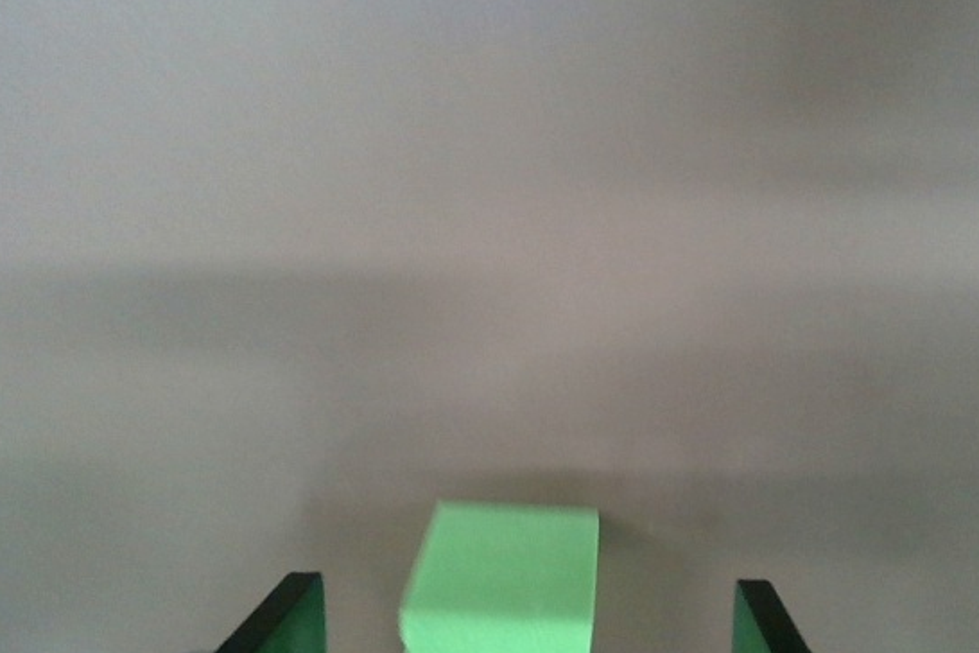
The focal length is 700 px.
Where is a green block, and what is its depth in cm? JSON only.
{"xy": [501, 626], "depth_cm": 20.1}
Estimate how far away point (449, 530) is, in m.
0.24
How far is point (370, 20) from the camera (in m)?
0.21
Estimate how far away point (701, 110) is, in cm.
22.0
